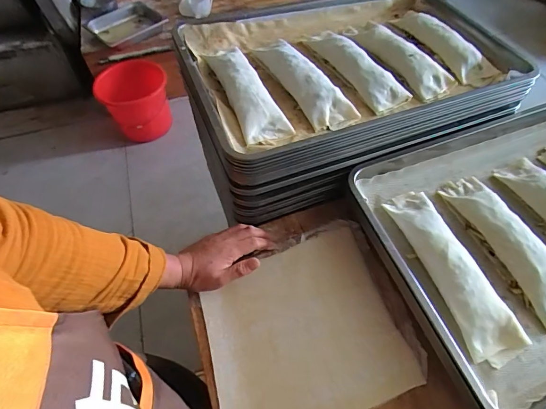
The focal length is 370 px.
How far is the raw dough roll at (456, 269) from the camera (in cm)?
53.3
